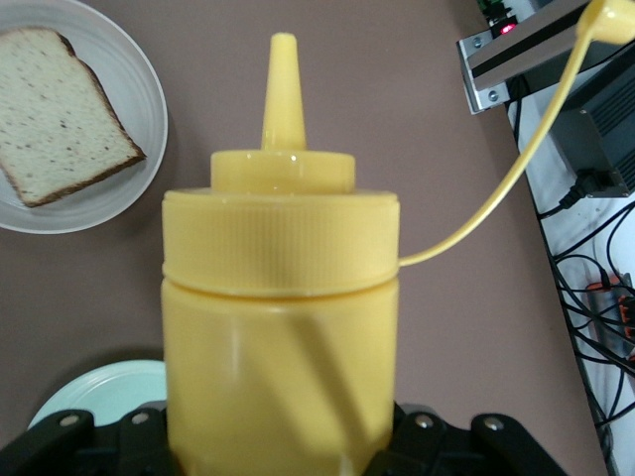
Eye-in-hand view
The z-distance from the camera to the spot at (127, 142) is 34 cm.
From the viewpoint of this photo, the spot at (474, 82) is 41 cm away.
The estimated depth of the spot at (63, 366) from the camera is 36 cm.
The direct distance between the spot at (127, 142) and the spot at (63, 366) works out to 22 cm.
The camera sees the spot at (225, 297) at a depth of 7 cm.
